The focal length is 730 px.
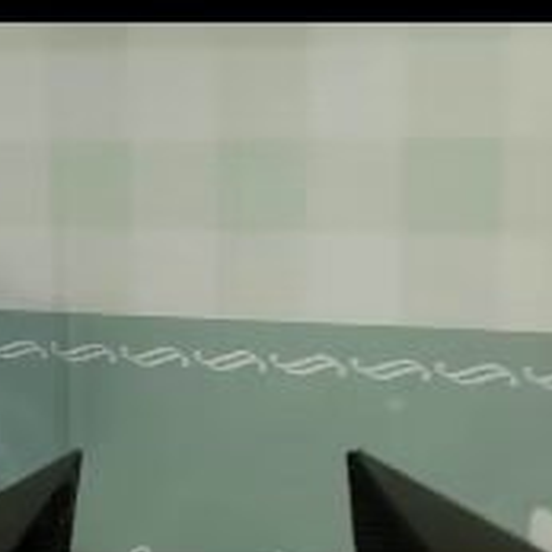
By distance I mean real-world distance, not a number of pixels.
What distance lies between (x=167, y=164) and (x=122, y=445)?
0.439 ft

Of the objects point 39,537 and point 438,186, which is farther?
point 438,186

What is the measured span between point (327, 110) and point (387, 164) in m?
0.04

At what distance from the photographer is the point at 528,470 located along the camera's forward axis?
0.32 meters

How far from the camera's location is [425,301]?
321mm

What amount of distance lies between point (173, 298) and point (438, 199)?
4.84 inches

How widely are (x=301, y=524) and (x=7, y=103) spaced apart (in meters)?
0.24

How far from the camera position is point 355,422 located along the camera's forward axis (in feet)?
1.07

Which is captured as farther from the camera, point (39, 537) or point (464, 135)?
point (464, 135)

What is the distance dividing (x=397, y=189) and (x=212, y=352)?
0.11 meters

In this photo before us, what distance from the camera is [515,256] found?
31.6 cm

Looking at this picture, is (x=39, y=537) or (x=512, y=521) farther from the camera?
(x=512, y=521)

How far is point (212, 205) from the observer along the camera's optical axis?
32.9 cm

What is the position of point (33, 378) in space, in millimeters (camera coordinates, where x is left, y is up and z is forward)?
(118, -49, 344)

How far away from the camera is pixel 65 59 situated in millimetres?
331

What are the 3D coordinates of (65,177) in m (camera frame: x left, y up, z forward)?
(0.097, 0.046, 0.335)

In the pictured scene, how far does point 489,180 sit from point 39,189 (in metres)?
0.20

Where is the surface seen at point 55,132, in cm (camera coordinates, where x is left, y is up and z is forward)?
(10.1, 6.6, 33.4)

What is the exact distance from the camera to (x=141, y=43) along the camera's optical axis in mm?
327

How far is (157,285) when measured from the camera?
334 millimetres

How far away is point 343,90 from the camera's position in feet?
1.05
